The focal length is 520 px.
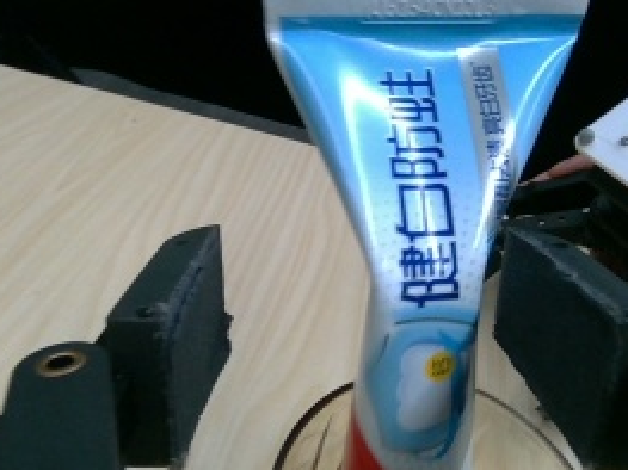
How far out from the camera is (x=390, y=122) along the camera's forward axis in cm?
9.0

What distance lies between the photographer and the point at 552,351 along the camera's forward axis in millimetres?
84

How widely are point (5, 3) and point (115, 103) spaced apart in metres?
1.056

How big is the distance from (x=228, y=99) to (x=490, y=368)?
3.905 feet

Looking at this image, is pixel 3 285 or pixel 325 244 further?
pixel 325 244

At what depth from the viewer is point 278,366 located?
0.255 m

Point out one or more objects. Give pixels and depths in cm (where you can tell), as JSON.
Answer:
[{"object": "toothpaste tube", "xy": [426, 239], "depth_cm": 8.4}, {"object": "glass", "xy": [314, 454]}]

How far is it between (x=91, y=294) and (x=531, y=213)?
24.1 centimetres

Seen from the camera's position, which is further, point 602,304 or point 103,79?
point 103,79

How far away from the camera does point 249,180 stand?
369mm

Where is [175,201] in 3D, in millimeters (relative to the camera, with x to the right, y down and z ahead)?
(-90, -22, 336)

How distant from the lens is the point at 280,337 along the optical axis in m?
0.268

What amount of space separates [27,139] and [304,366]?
25.8 cm

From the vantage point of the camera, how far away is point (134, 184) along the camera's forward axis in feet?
1.123

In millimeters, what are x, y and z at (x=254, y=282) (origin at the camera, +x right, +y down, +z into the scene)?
(-34, 27, 295)

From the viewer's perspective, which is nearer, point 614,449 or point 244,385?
point 614,449

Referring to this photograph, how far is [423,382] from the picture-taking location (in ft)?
0.260

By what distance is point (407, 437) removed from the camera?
8.0 cm
